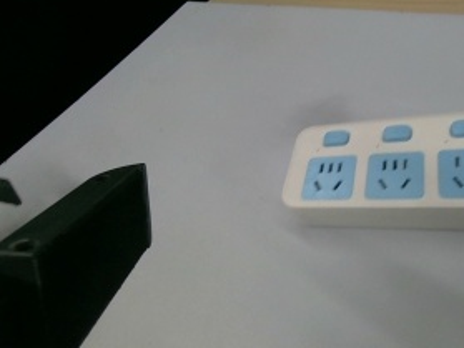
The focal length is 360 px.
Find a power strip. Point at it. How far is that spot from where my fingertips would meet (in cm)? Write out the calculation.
Where the fingertips would meet: at (314, 169), depth ≈ 11.2 cm
Power strip: at (406, 172), depth ≈ 21.8 cm
Forward = object depth − fingertip depth = 21.8 − 11.2 = 10.6 cm
Right of the fingertips ≈ 6.4 cm
Down from the fingertips ≈ 0.8 cm
Distance = √(forward² + right² + down²) = √(10.6² + 6.4² + 0.8²) = 12.4 cm
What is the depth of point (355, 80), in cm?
33.1
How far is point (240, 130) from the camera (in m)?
0.350
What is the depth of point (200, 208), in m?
0.306
